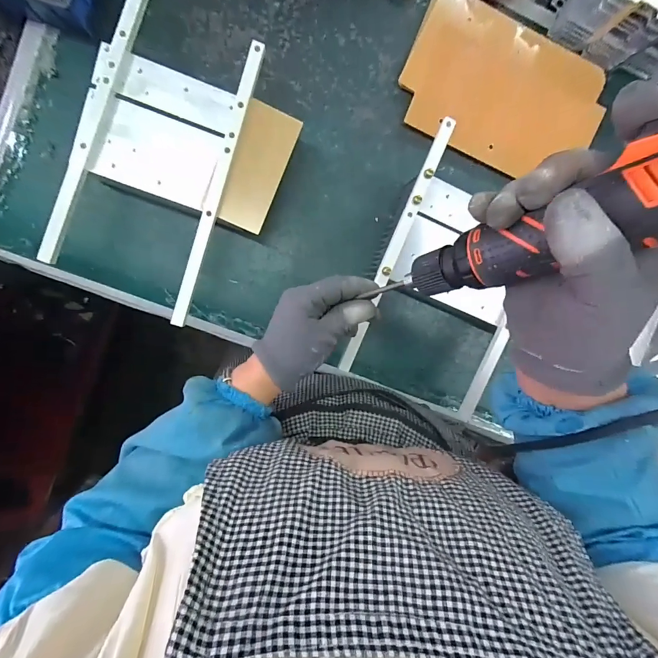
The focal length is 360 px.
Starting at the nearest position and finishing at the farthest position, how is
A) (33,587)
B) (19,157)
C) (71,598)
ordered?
(71,598)
(33,587)
(19,157)

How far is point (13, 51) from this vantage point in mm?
398

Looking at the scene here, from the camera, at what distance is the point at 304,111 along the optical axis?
423 millimetres

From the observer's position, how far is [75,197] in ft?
1.174

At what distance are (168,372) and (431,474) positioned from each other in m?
1.108

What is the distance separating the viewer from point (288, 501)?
0.650ft

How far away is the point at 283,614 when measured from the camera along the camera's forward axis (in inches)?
6.09

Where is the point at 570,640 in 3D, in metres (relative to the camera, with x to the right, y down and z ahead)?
(0.110, 0.142, 0.164)

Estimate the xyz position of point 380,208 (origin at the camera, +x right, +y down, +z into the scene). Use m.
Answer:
(0.063, -0.149, 0.444)

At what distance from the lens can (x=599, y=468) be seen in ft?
0.788

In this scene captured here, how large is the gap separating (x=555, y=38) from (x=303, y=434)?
0.559 meters

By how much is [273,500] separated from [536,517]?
0.555 ft

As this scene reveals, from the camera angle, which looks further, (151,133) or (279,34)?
(279,34)

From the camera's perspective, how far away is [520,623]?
0.165 m

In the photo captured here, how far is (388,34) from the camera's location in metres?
0.422

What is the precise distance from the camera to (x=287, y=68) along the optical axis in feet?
1.373

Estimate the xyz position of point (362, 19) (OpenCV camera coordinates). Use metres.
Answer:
(0.039, -0.361, 0.418)

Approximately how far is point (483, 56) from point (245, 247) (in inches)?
14.18

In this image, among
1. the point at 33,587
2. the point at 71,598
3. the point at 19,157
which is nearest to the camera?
the point at 71,598

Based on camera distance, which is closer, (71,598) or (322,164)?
(71,598)

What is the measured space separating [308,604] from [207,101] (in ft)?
1.378

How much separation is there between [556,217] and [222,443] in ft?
0.847
